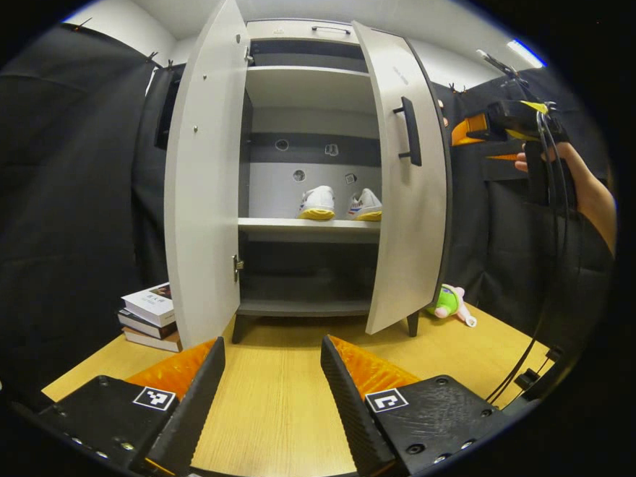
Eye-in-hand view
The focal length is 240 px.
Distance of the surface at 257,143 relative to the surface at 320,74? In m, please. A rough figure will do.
0.33 meters

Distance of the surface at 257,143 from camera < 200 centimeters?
yes

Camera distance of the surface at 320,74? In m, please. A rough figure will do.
0.41 meters

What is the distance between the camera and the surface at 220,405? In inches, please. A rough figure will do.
10 inches

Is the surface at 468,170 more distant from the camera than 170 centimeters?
no

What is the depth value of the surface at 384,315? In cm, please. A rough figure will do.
35 centimeters

